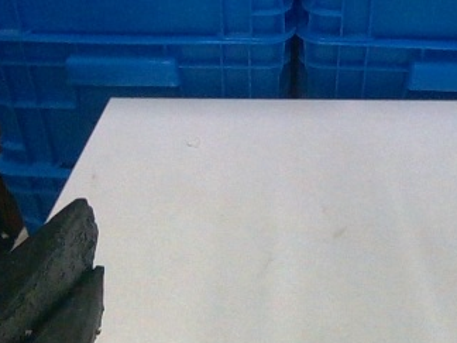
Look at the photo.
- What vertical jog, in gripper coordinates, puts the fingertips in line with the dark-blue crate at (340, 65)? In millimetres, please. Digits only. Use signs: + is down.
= 185
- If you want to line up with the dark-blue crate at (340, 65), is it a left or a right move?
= right
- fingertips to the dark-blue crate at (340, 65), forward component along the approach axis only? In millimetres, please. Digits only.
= 407
